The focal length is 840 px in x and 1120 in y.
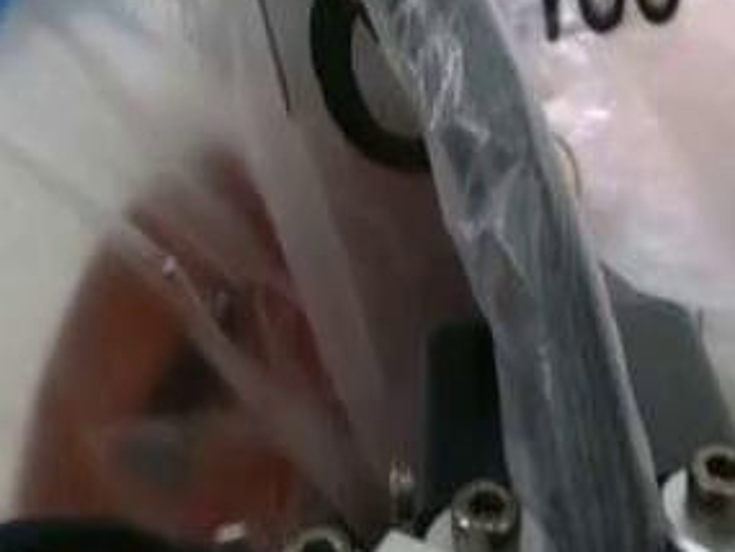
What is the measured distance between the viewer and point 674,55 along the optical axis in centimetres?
34.4

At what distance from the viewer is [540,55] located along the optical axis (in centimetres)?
39.0

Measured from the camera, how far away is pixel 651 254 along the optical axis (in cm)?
37.0

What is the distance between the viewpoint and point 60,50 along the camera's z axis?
17.3cm

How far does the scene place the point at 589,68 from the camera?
14.82 inches

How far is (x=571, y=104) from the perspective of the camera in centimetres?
38.7

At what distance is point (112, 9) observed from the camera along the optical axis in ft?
0.541
